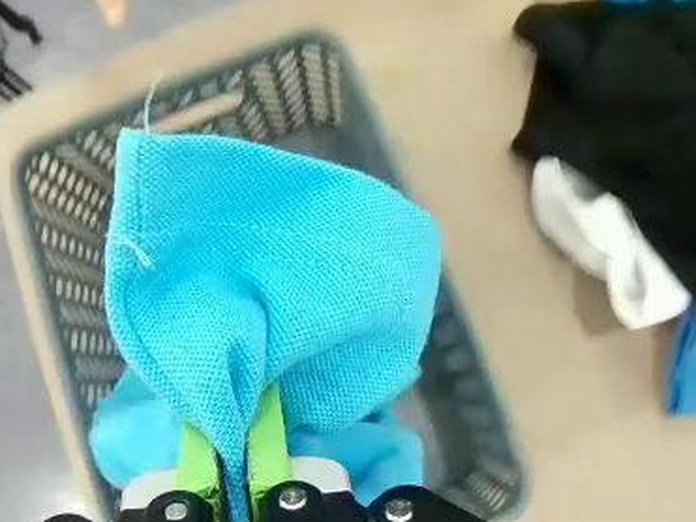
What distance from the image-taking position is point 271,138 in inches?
19.67

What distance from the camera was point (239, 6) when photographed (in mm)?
533

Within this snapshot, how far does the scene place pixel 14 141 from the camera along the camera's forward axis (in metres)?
0.52

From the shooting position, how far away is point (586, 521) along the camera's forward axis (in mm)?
443

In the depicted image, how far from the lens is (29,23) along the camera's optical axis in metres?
1.46

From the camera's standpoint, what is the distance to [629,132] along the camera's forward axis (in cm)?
42.5

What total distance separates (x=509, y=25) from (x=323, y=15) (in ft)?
0.50

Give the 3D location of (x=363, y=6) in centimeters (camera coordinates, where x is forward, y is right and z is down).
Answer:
(52.7, 1.6, -20.6)

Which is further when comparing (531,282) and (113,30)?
(113,30)

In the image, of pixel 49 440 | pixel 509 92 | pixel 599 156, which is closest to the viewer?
pixel 599 156

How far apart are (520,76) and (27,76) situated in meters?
1.41

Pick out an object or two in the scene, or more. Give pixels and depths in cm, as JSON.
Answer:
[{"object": "basket", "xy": [70, 241], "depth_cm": 42.6}]

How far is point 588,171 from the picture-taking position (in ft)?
1.46

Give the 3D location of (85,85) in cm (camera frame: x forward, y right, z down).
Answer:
(52.7, -21.9, -14.8)

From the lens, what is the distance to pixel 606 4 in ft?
1.59

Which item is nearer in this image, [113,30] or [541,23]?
[541,23]

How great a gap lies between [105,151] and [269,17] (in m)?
0.19

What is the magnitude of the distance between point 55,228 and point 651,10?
451 mm
